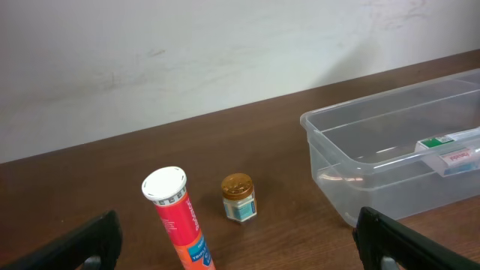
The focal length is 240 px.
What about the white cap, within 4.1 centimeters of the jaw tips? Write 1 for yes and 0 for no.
0
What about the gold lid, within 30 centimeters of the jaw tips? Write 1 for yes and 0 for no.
1
